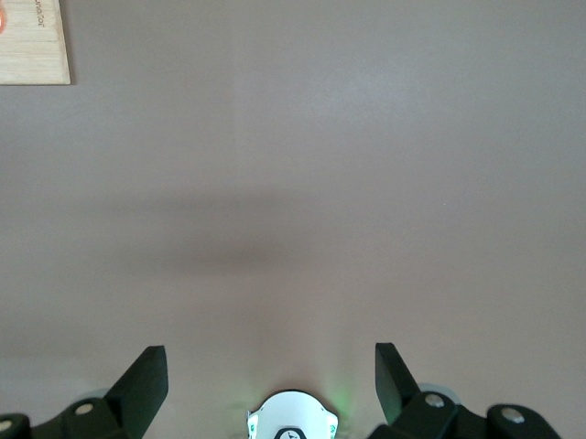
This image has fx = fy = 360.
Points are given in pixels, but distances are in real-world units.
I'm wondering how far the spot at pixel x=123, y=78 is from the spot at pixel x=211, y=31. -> 172 millimeters.
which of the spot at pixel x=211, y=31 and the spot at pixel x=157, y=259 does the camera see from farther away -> The spot at pixel x=157, y=259.
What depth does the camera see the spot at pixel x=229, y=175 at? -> 632 millimeters.
